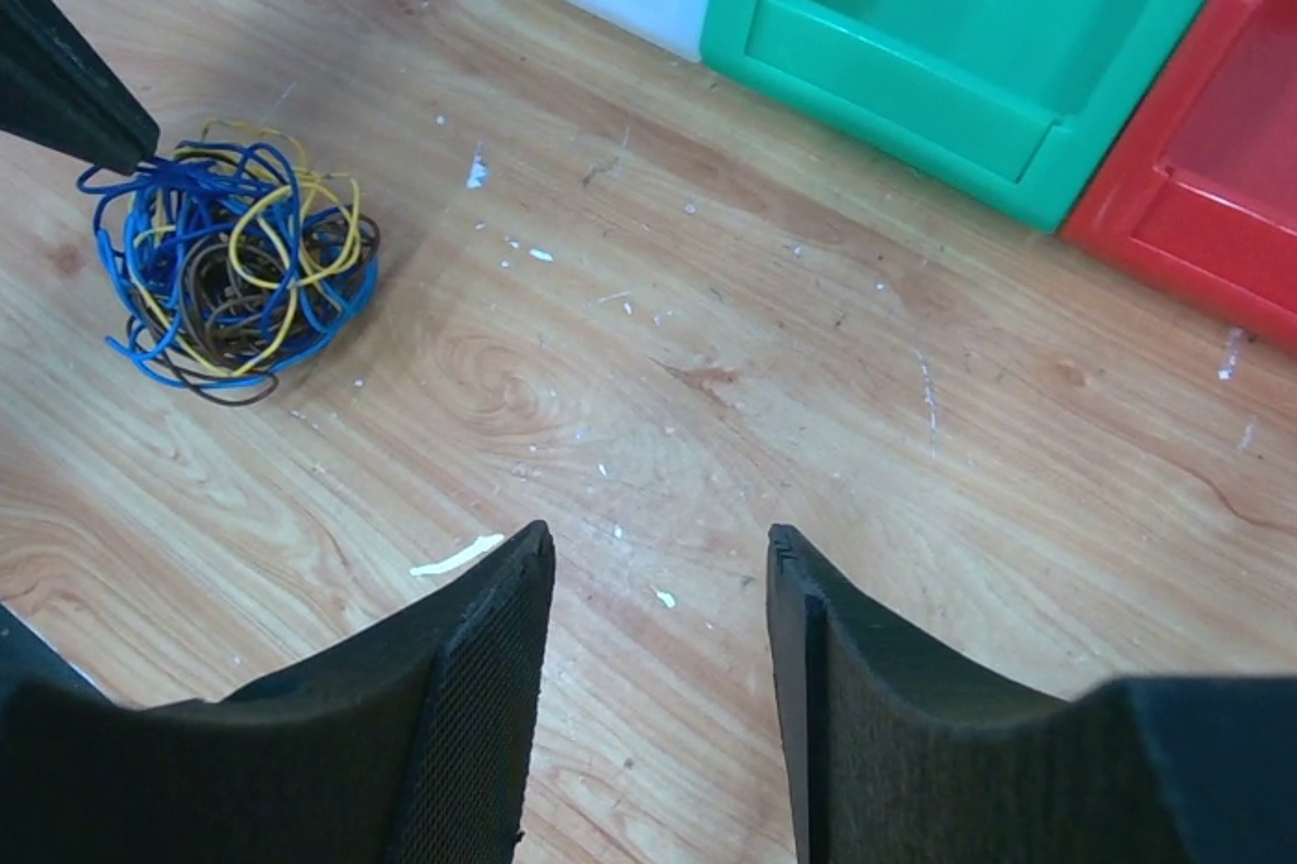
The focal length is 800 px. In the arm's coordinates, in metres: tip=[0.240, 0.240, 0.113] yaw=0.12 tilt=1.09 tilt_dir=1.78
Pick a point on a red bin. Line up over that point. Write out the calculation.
Red bin: at (1210, 208)
Where the gripper would land: (727, 572)
Offset right in the image ≈ 0.127 m
Offset up in the image ≈ 0.087 m
Image right, in the arm's axes = (cos(yaw), sin(yaw)) = (cos(0.12), sin(0.12)) = (0.993, 0.120)
Image up, in the arm's axes = (-sin(yaw), cos(yaw)) = (-0.120, 0.993)
Move = offset right × image right + offset up × image up = 0.127 × (0.993, 0.120) + 0.087 × (-0.120, 0.993) = (0.116, 0.102) m
New position = tip + move = (0.240, 0.240) + (0.116, 0.102) = (0.356, 0.342) m
Length of the move = √(0.116² + 0.102²) = 0.154 m
Lined up before the move (within 0.02 m)? 0.154 ≥ 0.02, so no
